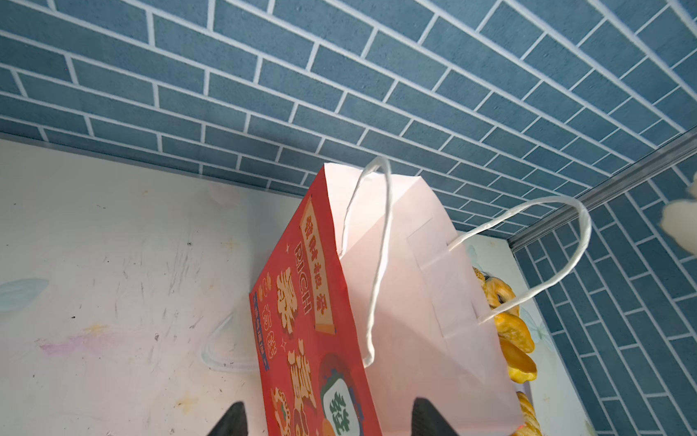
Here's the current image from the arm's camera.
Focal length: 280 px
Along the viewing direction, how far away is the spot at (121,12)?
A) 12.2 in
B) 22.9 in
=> A
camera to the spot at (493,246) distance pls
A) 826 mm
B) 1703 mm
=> A
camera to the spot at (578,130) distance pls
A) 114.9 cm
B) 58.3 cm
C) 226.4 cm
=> B
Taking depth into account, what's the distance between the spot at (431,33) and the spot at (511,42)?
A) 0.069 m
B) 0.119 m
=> B
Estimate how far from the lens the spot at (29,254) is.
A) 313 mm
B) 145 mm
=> A
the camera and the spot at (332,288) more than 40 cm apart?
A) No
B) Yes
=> A
